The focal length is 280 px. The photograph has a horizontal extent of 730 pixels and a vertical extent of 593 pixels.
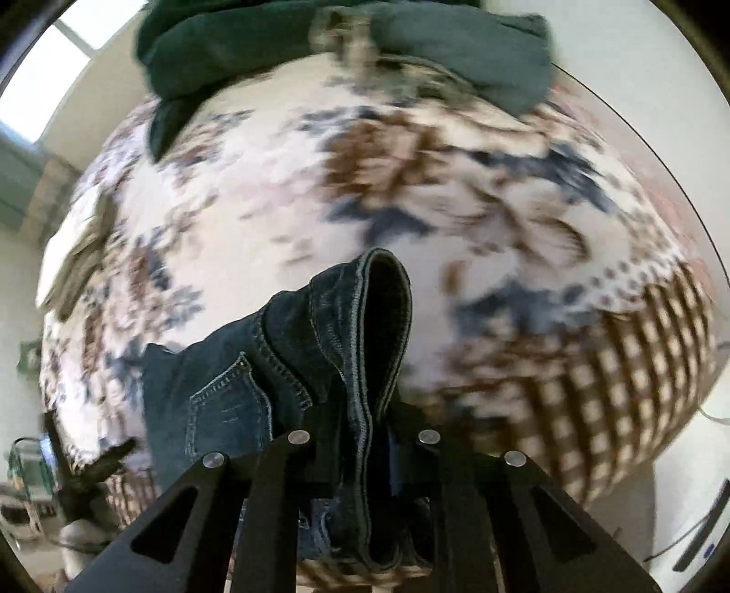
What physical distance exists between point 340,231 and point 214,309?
0.606 feet

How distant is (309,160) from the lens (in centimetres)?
34.0

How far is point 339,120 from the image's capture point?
13.87 inches

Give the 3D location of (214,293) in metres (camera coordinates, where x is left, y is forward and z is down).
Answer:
(0.191, 0.326, -0.022)

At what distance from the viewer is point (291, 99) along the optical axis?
1.338 feet

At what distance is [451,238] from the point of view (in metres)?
0.255

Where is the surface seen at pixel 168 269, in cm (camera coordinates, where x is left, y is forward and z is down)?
(31.7, 37.3, -6.6)

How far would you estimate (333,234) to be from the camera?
11.57 inches

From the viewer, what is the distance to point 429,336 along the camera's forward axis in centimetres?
23.7

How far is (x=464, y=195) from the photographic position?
26.4 cm

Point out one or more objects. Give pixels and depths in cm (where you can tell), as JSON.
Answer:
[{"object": "dark blue jeans", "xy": [283, 365]}, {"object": "dark green garment", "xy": [285, 42]}, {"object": "floral blanket", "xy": [256, 200], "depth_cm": 34.7}]

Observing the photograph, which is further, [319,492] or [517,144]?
[517,144]

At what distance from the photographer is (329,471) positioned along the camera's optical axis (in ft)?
0.214

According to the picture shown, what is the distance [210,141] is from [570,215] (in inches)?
25.21

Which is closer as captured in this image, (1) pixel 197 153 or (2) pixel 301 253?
(2) pixel 301 253

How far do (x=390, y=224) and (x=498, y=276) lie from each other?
0.391 feet

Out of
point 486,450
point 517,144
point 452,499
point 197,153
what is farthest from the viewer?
point 197,153

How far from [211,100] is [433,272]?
77.3cm
